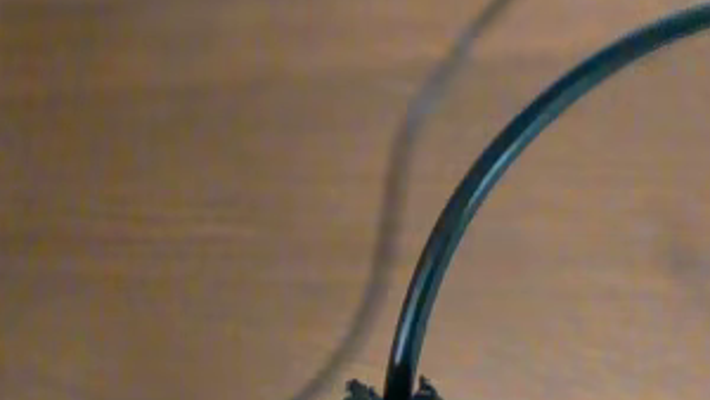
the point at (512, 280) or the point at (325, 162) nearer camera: The point at (512, 280).
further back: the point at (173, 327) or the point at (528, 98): The point at (173, 327).
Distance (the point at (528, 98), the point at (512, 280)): 98 mm.
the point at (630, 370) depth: 366 mm.
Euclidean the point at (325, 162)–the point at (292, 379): 129 mm.
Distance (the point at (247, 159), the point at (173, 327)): 117 mm.
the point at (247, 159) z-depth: 497 mm.
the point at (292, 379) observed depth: 457 mm.
